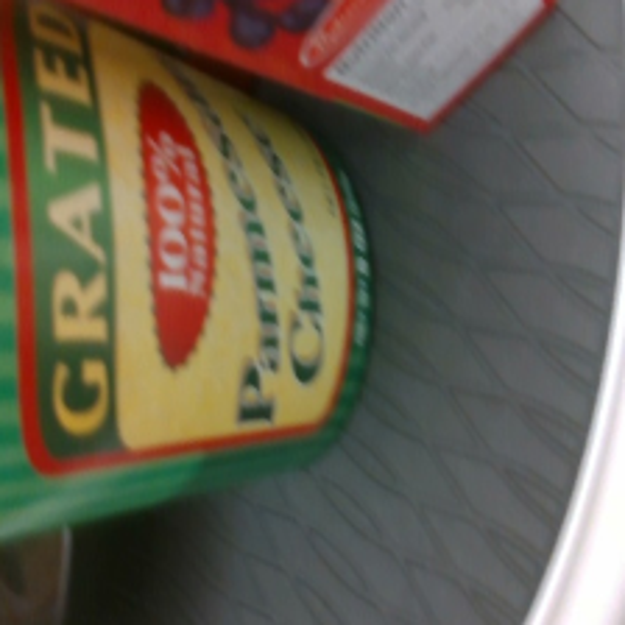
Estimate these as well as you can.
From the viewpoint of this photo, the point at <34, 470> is 4 in away.
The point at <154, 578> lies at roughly 8 in from the camera.
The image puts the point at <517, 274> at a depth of 6 in.
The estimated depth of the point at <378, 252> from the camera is 7 in.
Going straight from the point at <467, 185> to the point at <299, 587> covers 3 in.
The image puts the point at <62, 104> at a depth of 4 in.
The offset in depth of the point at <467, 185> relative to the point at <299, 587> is -1 in.
